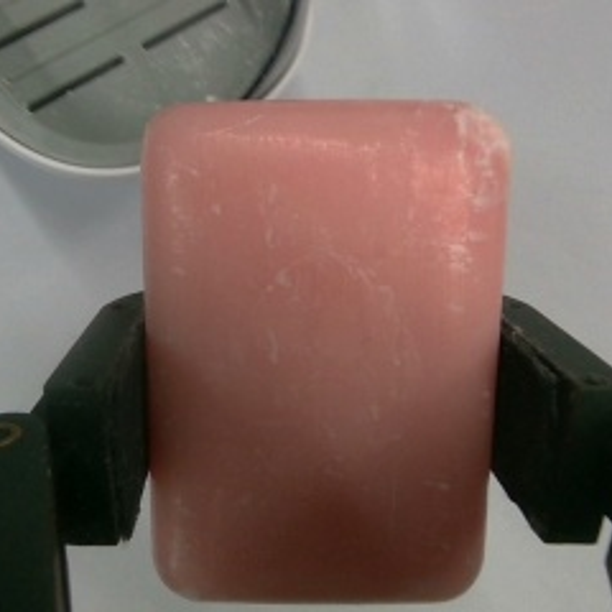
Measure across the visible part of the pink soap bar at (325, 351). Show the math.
True span ~ 4.9 cm
Edge pixels: (149, 351), (495, 351)
Span in the image = 495 - 149 = 346 px
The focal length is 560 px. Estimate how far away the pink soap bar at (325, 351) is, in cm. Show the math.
Depth = focal length * true span / span in the image = 560 * 4.9 / 346 = 7.9 cm
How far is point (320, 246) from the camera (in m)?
0.074
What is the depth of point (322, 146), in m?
0.073
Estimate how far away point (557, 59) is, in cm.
16.7
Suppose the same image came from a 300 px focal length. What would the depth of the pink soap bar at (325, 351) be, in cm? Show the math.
Depth = focal length * true span / span in the image = 300 * 4.9 / 346 = 4.2 cm
